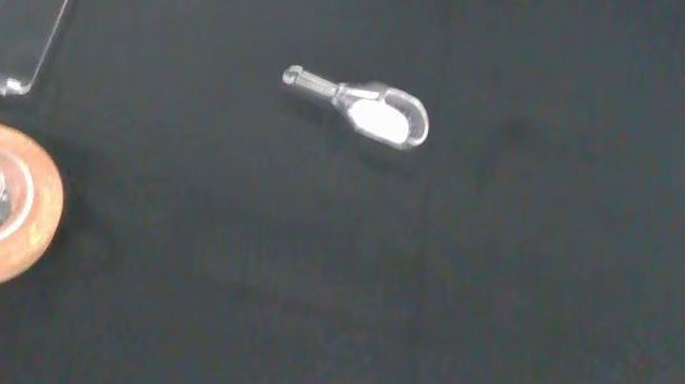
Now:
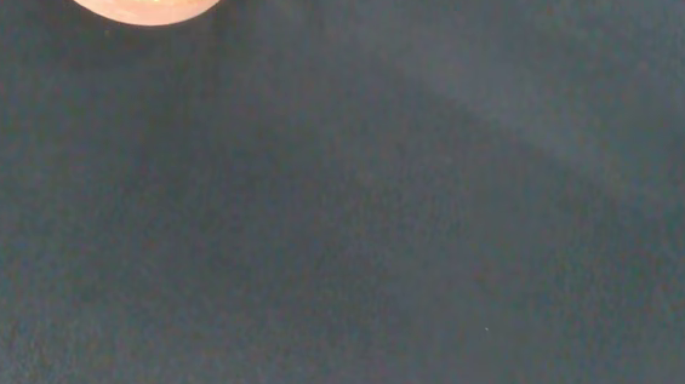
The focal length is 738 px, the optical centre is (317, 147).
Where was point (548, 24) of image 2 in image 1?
[293, 214]
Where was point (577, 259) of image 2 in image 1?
[347, 377]
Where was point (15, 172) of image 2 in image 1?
out of view
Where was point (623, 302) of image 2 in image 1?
out of view
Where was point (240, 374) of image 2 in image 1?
out of view
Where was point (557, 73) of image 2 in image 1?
[305, 246]
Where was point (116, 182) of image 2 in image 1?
out of view
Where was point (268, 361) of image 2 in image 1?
out of view
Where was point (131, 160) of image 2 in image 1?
out of view
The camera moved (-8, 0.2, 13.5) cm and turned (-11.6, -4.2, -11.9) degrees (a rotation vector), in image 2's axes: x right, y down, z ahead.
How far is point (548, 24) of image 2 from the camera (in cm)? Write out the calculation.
Match in image 1: (293, 214)
Lens distortion: small
Corrected for the turn = (293, 214) rotated by (11.6, 4.2, 11.9) degrees = (349, 64)
Shift in x = 349 - 548 = -199 px
Pixels from centre = 349 - 317 = 32 px
Depth = (focal length * move right - pixels from centre * move ahead) / shift = (738 * (-8) - 32 * 13.5) / (-199) = (-5904 - 432) / (-199) = -6336 / (-199) = 31.8 cm
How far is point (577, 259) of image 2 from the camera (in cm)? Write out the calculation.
Match in image 1: (347, 377)
Lens distortion: small
Corrected for the turn = (347, 377) rotated by (11.6, 4.2, 11.9) degrees = (368, 229)
Shift in x = 368 - 577 = -209 px
Pixels from centre = 368 - 317 = 51 px
Depth = (focal length * move right - pixels from centre * move ahead) / shift = (738 * (-8) - 51 * 13.5) / (-209) = (-5904 - 688.5) / (-209) = -6592.5 / (-209) = 31.5 cm
